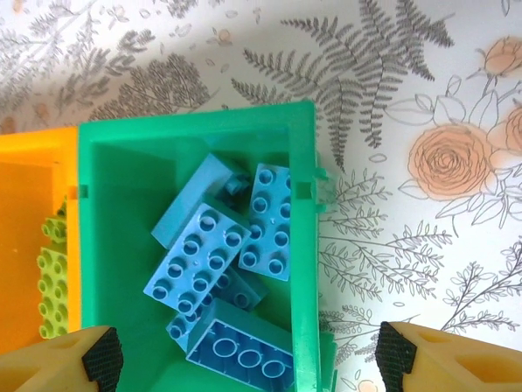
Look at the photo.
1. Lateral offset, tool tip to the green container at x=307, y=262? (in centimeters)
right: 2.4 cm
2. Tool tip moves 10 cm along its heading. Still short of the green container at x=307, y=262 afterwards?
no
